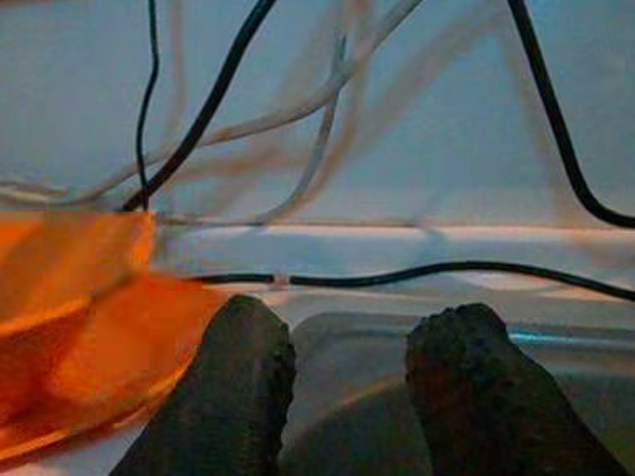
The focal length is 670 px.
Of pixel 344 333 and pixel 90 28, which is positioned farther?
pixel 90 28

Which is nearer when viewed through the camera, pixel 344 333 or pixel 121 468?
pixel 121 468

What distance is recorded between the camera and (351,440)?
0.867ft

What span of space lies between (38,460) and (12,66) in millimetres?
314

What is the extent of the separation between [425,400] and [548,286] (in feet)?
0.943

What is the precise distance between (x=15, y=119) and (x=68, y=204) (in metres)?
0.075

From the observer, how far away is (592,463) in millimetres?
65

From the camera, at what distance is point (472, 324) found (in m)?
0.094

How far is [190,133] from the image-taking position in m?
0.336

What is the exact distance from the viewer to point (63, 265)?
0.320 meters

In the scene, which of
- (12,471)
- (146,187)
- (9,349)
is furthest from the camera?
(146,187)

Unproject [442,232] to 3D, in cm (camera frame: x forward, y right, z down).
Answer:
(39.0, 7.3, -0.3)

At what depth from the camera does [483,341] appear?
88 millimetres

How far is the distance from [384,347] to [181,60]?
0.219m

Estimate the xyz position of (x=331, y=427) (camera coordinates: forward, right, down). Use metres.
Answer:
(0.261, 0.005, 0.076)

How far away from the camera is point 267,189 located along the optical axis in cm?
42.3

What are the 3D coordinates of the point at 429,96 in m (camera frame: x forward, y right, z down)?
(0.376, 0.062, -0.079)

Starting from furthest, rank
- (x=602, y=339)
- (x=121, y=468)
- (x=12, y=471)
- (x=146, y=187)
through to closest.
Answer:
(x=146, y=187)
(x=602, y=339)
(x=12, y=471)
(x=121, y=468)

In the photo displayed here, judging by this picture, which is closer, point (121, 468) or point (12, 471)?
point (121, 468)

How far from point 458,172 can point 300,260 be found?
0.108 metres

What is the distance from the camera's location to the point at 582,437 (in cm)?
6.9

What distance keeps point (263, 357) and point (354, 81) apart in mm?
321

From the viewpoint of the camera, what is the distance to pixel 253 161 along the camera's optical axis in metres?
0.421
